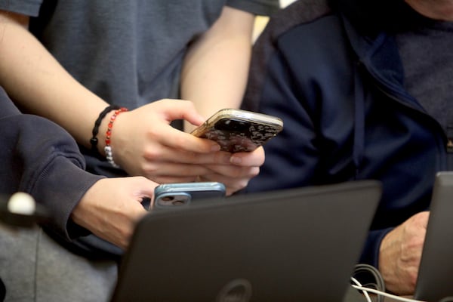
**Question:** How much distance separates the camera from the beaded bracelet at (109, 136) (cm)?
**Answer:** approximately 121.7 cm

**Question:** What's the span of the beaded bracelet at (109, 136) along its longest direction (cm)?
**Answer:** approximately 7.2 cm

